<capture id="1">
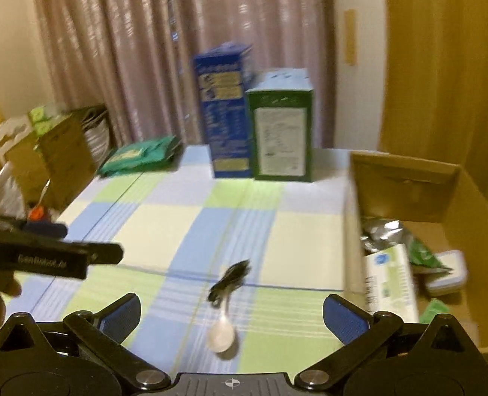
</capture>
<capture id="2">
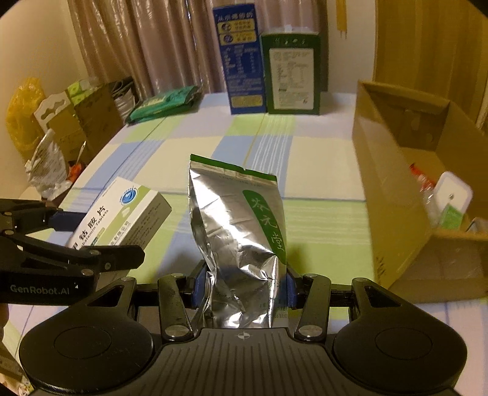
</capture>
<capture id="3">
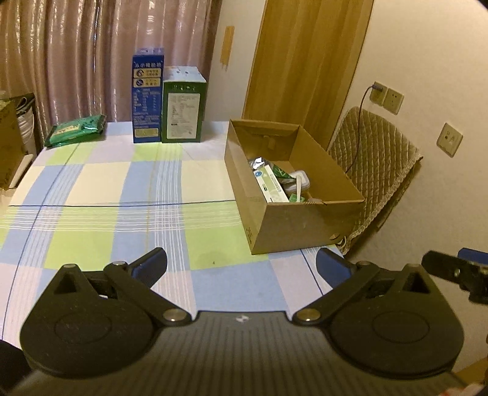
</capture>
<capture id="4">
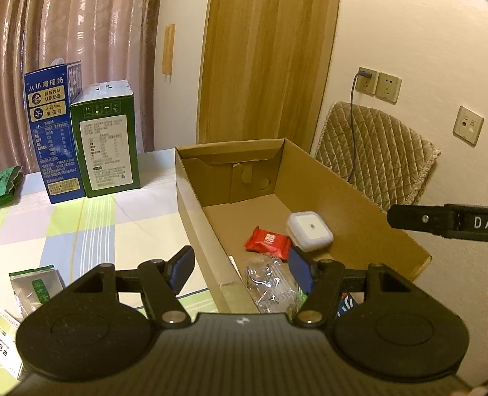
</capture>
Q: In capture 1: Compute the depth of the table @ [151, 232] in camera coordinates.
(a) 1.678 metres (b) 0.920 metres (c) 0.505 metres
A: (c) 0.505 metres
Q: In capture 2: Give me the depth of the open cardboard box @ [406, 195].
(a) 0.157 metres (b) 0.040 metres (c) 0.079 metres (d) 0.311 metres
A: (a) 0.157 metres
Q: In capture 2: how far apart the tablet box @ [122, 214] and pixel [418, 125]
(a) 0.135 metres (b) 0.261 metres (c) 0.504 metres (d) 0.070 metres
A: (c) 0.504 metres
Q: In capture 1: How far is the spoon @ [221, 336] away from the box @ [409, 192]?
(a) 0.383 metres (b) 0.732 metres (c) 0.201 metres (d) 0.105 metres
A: (a) 0.383 metres
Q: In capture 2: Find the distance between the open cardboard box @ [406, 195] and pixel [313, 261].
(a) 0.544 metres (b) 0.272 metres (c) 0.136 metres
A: (c) 0.136 metres
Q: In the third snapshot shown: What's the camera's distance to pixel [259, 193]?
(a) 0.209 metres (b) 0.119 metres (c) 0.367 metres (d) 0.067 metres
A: (c) 0.367 metres
